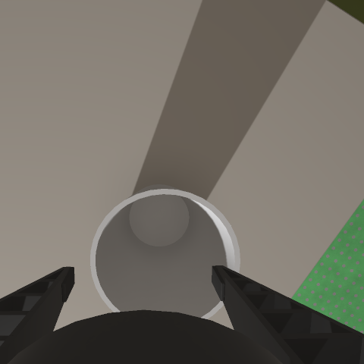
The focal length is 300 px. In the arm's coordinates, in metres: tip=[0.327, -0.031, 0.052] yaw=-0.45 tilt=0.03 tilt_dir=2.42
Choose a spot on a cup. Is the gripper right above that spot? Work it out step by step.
Cup: at (162, 253)
Where the gripper would land: (146, 213)
Offset right in the image ~ 0.014 m
Offset up in the image ~ -0.032 m
Image right, in the arm's axes = (cos(yaw), sin(yaw)) = (cos(-0.45), sin(-0.45)) = (0.900, -0.435)
Image up, in the arm's axes = (-sin(yaw), cos(yaw)) = (0.435, 0.900)
Move = offset right * image right + offset up * image up = 0.014 * (0.900, -0.435) + (-0.032) * (0.435, 0.900) = (-0.001, -0.035) m
Target = tip + move = (0.327, -0.031) + (-0.001, -0.035) = (0.326, -0.066) m
Length of the move = sqrt((-0.001)**2 + (-0.035)**2) = 0.035 m
Lined up (within 0.02 m)? 0.035 >= 0.02, so no
